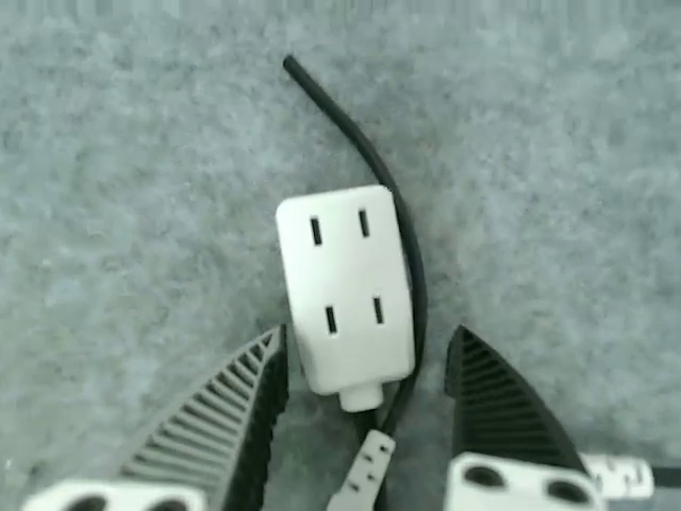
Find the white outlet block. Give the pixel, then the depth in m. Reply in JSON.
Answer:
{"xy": [347, 287], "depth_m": 0.117}

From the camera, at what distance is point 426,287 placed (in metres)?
0.143

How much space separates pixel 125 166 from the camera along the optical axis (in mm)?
141

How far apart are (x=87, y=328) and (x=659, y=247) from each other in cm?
17.4

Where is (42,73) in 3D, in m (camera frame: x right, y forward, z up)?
(-0.090, 0.145, 0.055)

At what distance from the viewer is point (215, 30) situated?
0.157 meters

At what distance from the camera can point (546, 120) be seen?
16.3 centimetres

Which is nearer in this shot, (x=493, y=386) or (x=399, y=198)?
(x=493, y=386)

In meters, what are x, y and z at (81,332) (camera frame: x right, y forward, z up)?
(-0.068, 0.128, -0.021)

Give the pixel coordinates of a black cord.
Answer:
[400,203]

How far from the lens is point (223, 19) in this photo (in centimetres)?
15.8

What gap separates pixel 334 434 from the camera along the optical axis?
0.129m

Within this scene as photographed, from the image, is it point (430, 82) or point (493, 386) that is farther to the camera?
point (430, 82)

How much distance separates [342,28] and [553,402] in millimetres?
136

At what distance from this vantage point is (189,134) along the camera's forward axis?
14.6 cm

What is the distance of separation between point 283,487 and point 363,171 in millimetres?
92

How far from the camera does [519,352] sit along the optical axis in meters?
0.141

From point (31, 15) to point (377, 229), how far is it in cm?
13.1

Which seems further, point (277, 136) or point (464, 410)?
point (277, 136)
